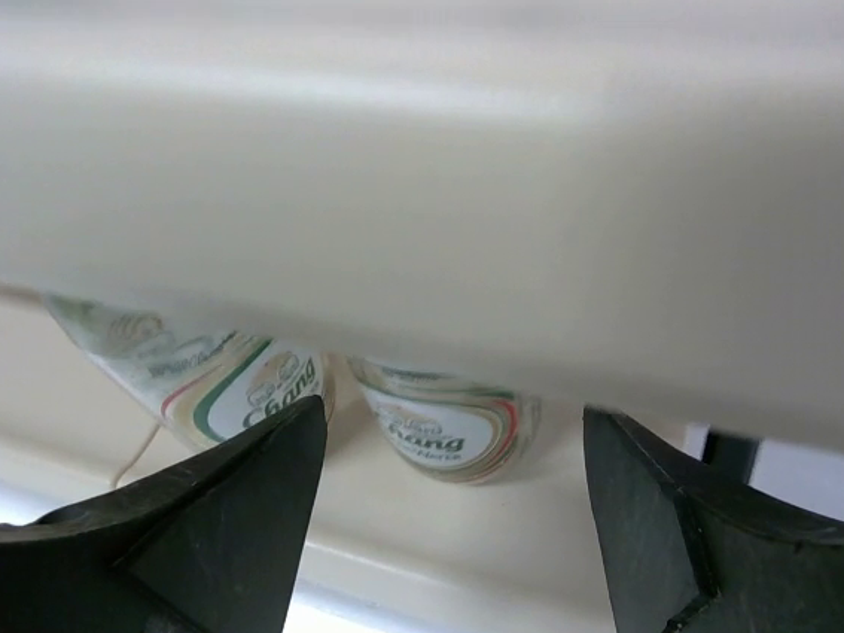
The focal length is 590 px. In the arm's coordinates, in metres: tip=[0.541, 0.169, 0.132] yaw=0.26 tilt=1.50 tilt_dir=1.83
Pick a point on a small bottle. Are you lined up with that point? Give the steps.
Small bottle: pixel (457, 428)
Spot straight below the gripper: (484, 524)
Gap right in the image ≈ -0.003 m
Gap up in the image ≈ 0.013 m
Image right, in the arm's axes = (cos(yaw), sin(yaw)) = (cos(0.26), sin(0.26)) = (0.966, 0.257)
Image up, in the arm's axes = (-sin(yaw), cos(yaw)) = (-0.257, 0.966)
Move = gap right · image right + gap up · image up = -0.003 · (0.966, 0.257) + 0.013 · (-0.257, 0.966) = (-0.006, 0.012) m
New position = tip + move = (0.541, 0.169) + (-0.006, 0.012) = (0.535, 0.181) m
Length of the move = √((-0.006)² + 0.012²) = 0.013 m
Lined up (within 0.02 m)? 0.013 < 0.02, so yes
